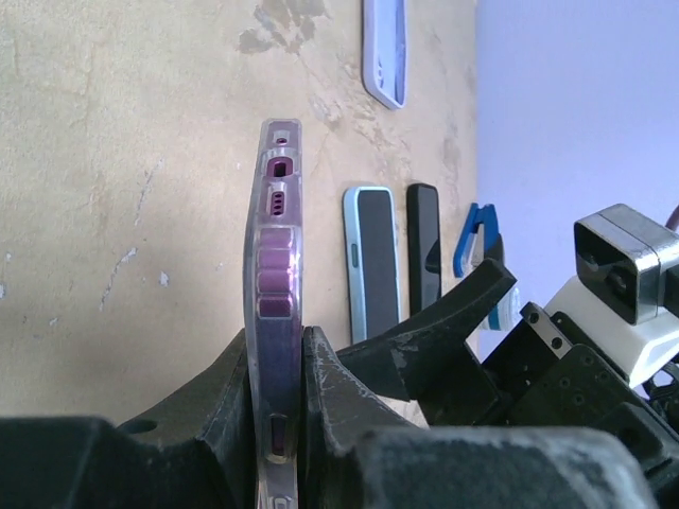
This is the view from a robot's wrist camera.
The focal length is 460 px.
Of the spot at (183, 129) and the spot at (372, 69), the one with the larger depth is the spot at (372, 69).
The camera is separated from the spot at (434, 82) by 0.57 m.
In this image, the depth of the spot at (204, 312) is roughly 0.23 m.
